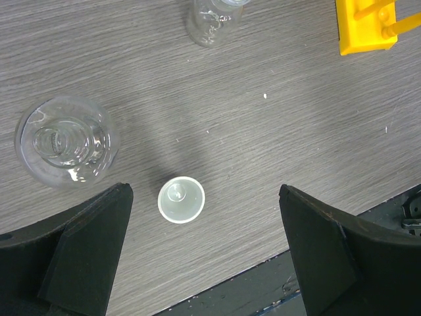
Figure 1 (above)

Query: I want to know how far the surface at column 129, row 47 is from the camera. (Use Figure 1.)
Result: The distance between the lens and the surface at column 129, row 47 is 25.8cm.
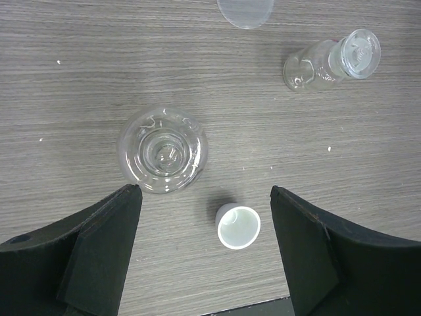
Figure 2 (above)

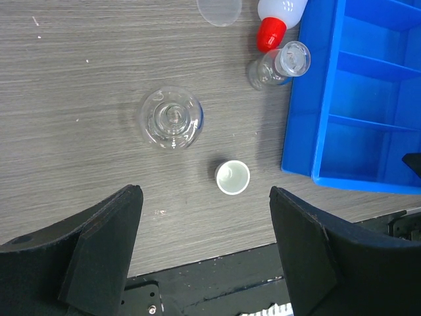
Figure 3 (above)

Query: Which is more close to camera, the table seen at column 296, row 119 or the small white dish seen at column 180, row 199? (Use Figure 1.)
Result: Of the table seen at column 296, row 119 and the small white dish seen at column 180, row 199, the camera is closer to the small white dish.
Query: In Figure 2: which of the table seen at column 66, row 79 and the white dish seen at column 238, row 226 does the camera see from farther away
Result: Of the table seen at column 66, row 79 and the white dish seen at column 238, row 226, the camera is farther from the white dish.
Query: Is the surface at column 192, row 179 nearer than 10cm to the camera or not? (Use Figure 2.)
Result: No
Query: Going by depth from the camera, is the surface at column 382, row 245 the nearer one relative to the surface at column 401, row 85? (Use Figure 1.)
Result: Yes
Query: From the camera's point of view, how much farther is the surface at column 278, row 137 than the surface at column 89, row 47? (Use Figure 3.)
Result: Subtracting the depth of the surface at column 89, row 47 from that of the surface at column 278, row 137 gives 7.7cm.
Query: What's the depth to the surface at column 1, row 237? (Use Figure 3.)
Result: The distance from the camera to the surface at column 1, row 237 comes out to 30.6cm.
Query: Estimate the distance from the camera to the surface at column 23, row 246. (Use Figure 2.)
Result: The scene depth at the surface at column 23, row 246 is 6.2cm.
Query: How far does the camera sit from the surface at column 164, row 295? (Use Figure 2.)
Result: From the lens, the surface at column 164, row 295 is about 29.0cm away.
